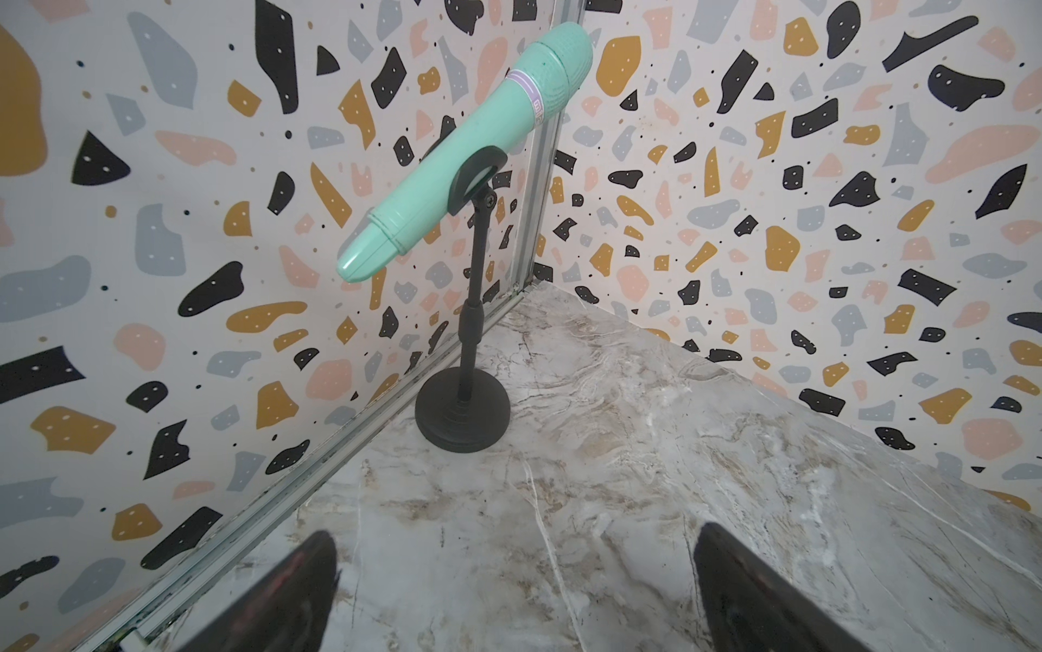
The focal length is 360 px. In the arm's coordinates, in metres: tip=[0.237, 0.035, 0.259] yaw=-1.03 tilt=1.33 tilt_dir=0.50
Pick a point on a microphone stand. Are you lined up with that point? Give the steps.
Microphone stand: pixel (463, 412)
Going straight down, the gripper lands: below the image
Gap right in the image ≈ -0.018 m
Gap up in the image ≈ 0.227 m
Image right, in the arm's axes = (cos(yaw), sin(yaw)) = (cos(-1.03), sin(-1.03)) = (0.515, -0.857)
Image up, in the arm's axes = (-sin(yaw), cos(yaw)) = (0.857, 0.515)
Move = gap right × image right + gap up × image up = -0.018 × (0.515, -0.857) + 0.227 × (0.857, 0.515) = (0.185, 0.132) m
Goal = tip + move = (0.237, 0.035) + (0.185, 0.132) = (0.422, 0.167) m
Length of the move = √(0.185² + 0.132²) = 0.227 m
Lined up (within 0.02 m)? 0.227 ≥ 0.02, so no
